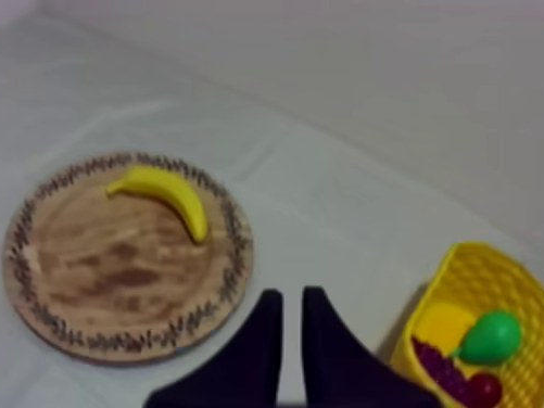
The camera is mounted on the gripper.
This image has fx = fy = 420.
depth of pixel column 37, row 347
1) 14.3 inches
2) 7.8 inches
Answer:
1
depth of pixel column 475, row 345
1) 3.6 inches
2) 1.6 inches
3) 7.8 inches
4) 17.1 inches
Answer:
4
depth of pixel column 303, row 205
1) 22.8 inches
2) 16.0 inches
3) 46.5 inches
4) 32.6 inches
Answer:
1
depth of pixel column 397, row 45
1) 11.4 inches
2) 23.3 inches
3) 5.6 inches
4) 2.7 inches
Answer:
2
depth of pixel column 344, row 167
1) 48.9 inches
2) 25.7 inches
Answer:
2
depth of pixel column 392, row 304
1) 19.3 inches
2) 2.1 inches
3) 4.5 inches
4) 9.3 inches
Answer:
1
